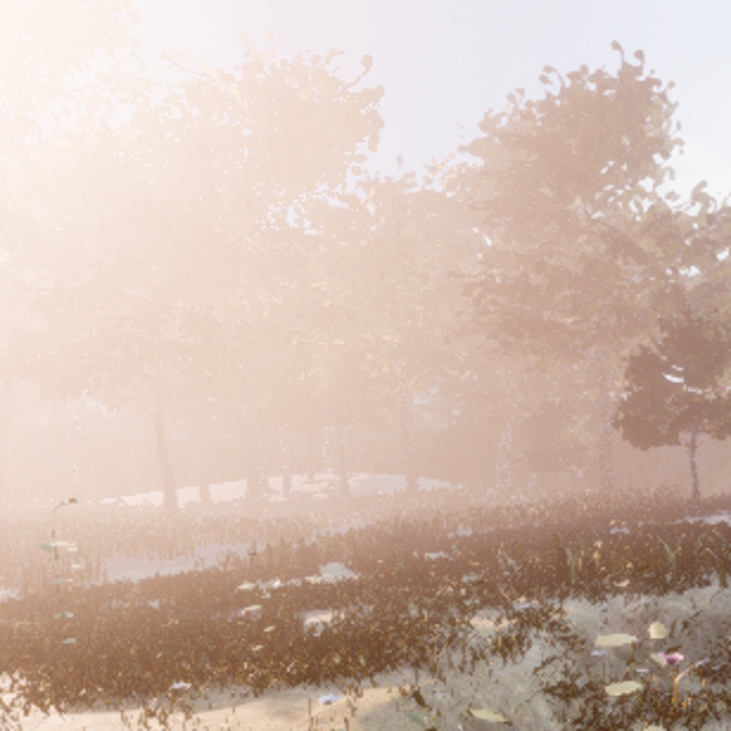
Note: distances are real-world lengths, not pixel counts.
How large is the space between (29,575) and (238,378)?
90.5 feet

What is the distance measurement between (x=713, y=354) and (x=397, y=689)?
28080mm

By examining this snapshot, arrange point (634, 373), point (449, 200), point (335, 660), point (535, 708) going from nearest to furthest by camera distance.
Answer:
point (535, 708) → point (335, 660) → point (634, 373) → point (449, 200)

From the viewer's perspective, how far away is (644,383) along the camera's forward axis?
33.6m

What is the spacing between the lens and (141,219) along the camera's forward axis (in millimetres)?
50252

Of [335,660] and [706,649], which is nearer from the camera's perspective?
[335,660]

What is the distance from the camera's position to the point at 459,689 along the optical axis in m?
8.56

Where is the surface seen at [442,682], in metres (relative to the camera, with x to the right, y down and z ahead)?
(0.97, 3.96, 8.96)

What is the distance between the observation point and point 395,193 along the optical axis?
266ft

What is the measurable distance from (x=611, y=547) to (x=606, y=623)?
23.2ft

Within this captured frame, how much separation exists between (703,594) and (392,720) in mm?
7916

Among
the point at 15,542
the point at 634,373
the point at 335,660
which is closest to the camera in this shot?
the point at 335,660

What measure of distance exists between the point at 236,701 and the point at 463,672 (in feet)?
9.63

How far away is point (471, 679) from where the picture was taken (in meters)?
8.93

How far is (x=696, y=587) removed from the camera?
1374 centimetres

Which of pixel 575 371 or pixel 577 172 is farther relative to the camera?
pixel 575 371

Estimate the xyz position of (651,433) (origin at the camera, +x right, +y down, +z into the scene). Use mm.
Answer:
(12722, 3022, 32297)

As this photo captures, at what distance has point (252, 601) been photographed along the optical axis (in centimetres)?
1816

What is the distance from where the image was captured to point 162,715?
9322 millimetres

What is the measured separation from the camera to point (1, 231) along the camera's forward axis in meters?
50.0

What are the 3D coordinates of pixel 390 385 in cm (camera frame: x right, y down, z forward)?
(293, 246, 7989)

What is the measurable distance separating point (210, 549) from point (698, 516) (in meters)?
25.2

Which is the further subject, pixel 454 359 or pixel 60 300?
pixel 454 359
